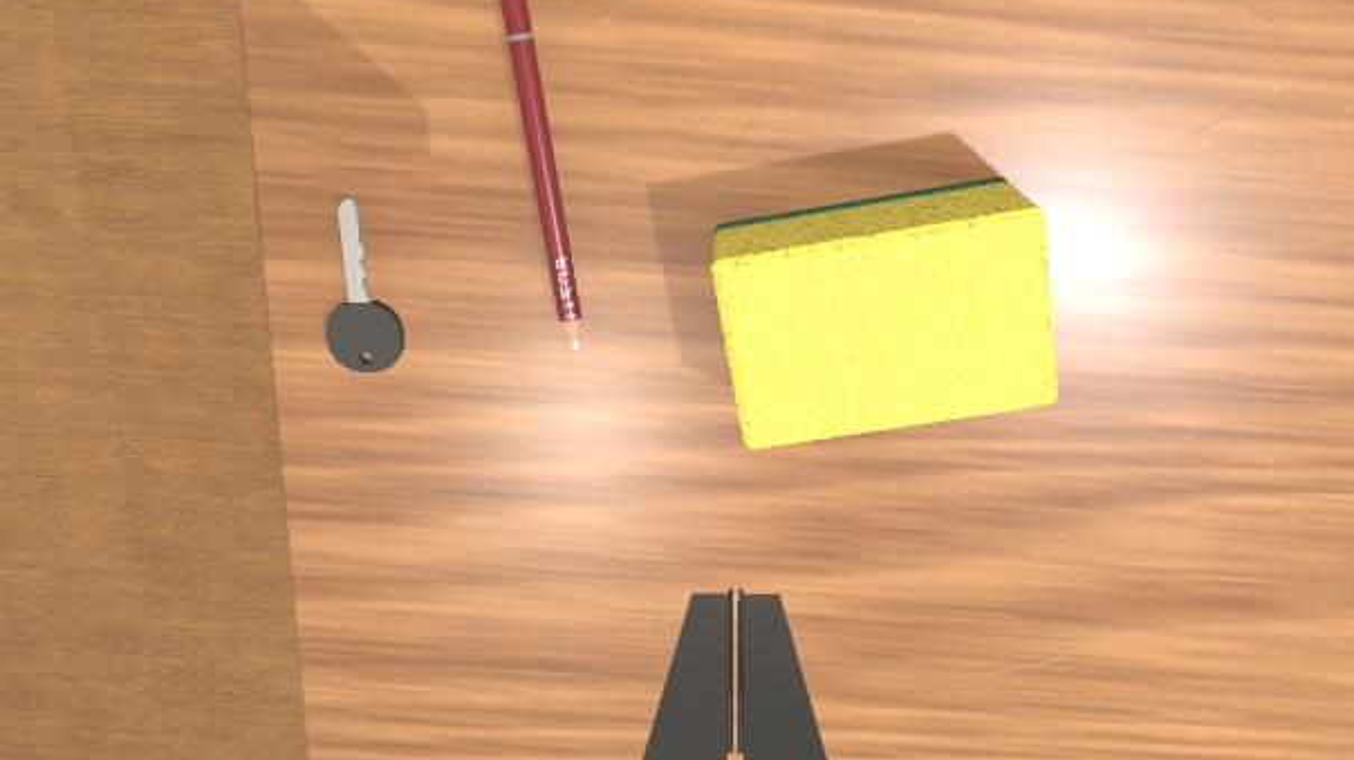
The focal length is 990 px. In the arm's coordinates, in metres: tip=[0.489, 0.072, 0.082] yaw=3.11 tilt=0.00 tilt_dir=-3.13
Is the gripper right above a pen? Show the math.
Pen: pixel (527, 81)
Where the gripper would land: (734, 352)
Offset right in the image ≈ -0.057 m
Offset up in the image ≈ 0.066 m
Image right, in the arm's axes = (cos(yaw), sin(yaw)) = (cos(3.11), sin(3.11)) = (-1.000, 0.032)
Image up, in the arm's axes = (-sin(yaw), cos(yaw)) = (-0.032, -1.000)
Move = offset right · image right + offset up · image up = -0.057 · (-1.000, 0.032) + 0.066 · (-0.032, -1.000) = (0.055, -0.068) m
Target = tip + move = (0.489, 0.072) + (0.055, -0.068) = (0.544, 0.004) m
Distance to move = √(0.055² + (-0.068)²) = 0.087 m
Lined up (within 0.02 m)? 0.087 ≥ 0.02, so no
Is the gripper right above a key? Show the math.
Key: pixel (359, 310)
Where the gripper would land: (734, 352)
Offset right in the image ≈ -0.113 m
Offset up in the image ≈ -0.002 m
Image right, in the arm's axes = (cos(yaw), sin(yaw)) = (cos(3.11), sin(3.11)) = (-1.000, 0.032)
Image up, in the arm's axes = (-sin(yaw), cos(yaw)) = (-0.032, -1.000)
Move = offset right · image right + offset up · image up = -0.113 · (-1.000, 0.032) + (-0.002) · (-0.032, -1.000) = (0.113, -0.002) m
Target = tip + move = (0.489, 0.072) + (0.113, -0.002) = (0.602, 0.070) m
Distance to move = √(0.113² + (-0.002)²) = 0.113 m
Lined up (within 0.02 m)? 0.113 ≥ 0.02, so no
